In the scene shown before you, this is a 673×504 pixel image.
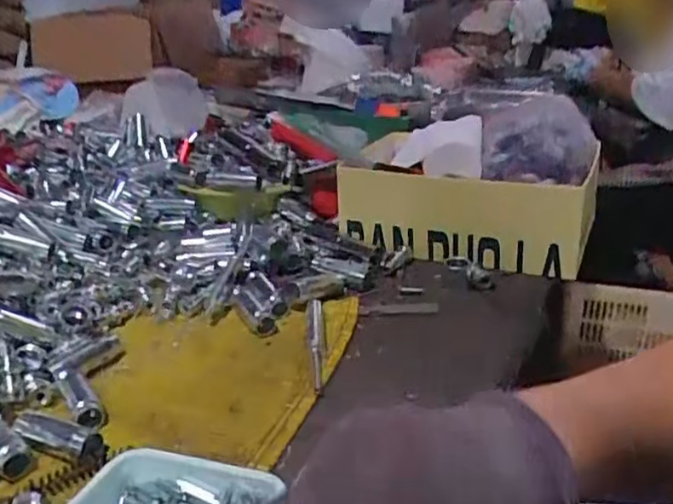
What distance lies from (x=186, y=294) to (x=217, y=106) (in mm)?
568

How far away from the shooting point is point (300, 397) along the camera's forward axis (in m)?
0.547

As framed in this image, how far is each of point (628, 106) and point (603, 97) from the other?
18.3 cm

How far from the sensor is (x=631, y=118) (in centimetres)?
207.6

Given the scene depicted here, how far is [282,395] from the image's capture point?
0.548m

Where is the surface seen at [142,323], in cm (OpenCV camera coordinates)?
(-19.8, 7.3, 66.6)

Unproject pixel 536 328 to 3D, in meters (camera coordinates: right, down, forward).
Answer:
(0.206, 0.079, 0.672)

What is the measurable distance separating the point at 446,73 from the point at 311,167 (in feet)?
4.311

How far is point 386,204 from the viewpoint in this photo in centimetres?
79.9

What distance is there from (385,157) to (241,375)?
1.783 feet

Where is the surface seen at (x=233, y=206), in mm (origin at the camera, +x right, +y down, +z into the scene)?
(-138, -61, 875)

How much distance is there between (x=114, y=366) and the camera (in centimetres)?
59.8

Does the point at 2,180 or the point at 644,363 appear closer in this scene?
the point at 644,363

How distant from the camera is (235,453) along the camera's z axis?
1.596 ft

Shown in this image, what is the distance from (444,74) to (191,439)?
179.9 centimetres

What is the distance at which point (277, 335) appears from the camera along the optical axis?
2.082 ft

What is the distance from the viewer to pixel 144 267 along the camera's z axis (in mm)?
756

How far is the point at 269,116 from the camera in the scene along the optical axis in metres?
1.050

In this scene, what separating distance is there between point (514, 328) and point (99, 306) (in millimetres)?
425

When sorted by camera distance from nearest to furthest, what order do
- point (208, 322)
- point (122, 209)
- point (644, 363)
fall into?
point (644, 363) < point (208, 322) < point (122, 209)

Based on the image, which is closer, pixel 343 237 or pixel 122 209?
pixel 343 237

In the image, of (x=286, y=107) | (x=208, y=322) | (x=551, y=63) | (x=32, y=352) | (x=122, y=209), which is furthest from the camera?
(x=551, y=63)

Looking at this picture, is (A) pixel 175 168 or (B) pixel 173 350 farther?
(A) pixel 175 168
